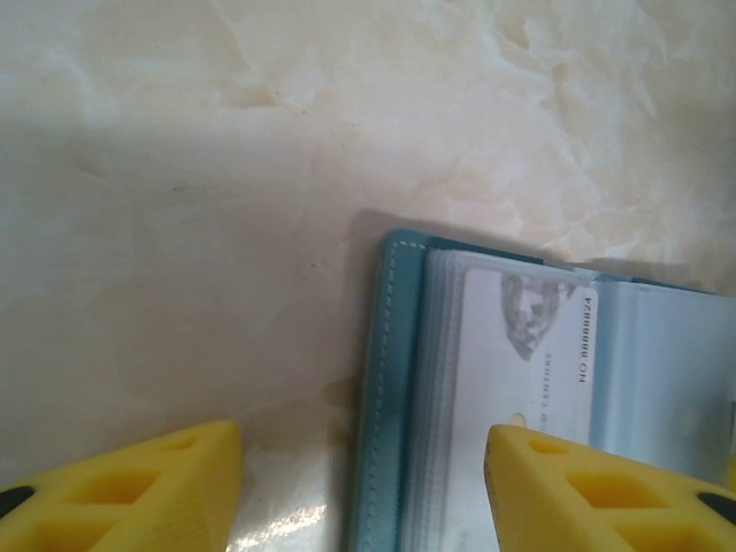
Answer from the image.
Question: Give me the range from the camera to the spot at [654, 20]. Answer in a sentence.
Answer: From the lens, the spot at [654, 20] is about 0.171 meters away.

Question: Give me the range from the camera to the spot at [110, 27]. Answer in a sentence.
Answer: From the lens, the spot at [110, 27] is about 0.085 meters away.

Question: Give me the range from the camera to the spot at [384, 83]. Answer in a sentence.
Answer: From the lens, the spot at [384, 83] is about 0.113 meters away.

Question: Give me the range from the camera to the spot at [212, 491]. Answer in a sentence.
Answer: From the lens, the spot at [212, 491] is about 0.077 meters away.

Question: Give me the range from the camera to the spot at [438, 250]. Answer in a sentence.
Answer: From the lens, the spot at [438, 250] is about 0.111 meters away.

